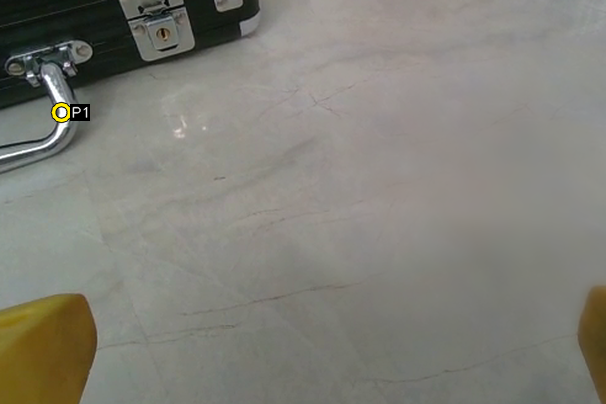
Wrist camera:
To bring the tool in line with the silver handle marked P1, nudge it left.
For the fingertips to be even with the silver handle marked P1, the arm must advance 12.4 centimeters.
